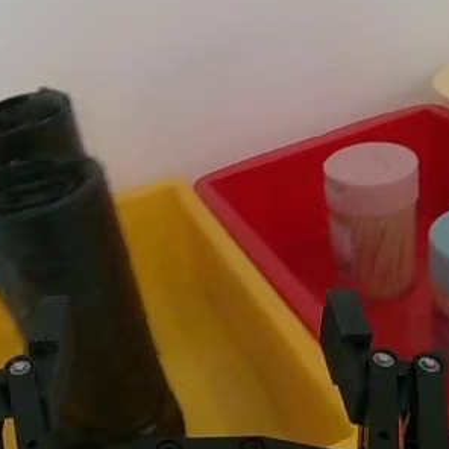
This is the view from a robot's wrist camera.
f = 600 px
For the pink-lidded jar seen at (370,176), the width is 5cm.
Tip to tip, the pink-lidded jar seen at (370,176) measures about 9cm.
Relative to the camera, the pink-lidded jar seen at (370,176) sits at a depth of 32cm.
